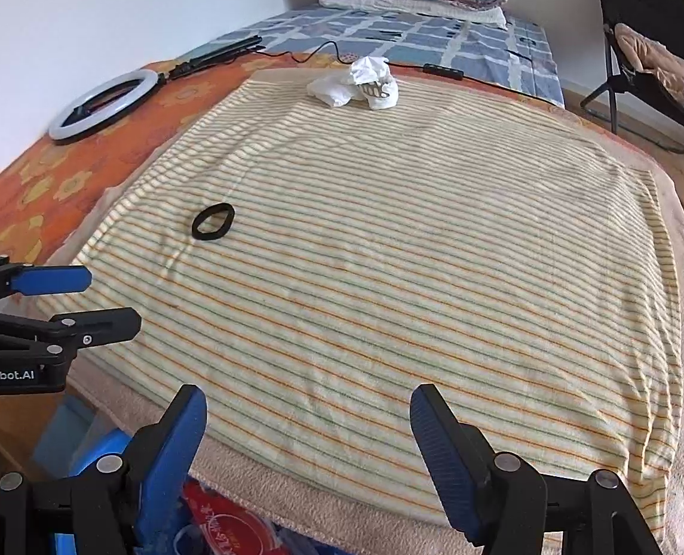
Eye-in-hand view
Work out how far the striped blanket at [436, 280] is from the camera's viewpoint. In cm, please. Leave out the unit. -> 25.2
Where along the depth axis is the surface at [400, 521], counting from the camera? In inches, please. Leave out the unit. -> 6.3
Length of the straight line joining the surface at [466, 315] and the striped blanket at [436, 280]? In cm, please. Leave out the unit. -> 3.4
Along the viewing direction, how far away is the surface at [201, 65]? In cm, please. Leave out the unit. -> 60.8
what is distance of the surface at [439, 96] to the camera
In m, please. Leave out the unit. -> 0.422
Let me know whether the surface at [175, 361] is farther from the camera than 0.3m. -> No
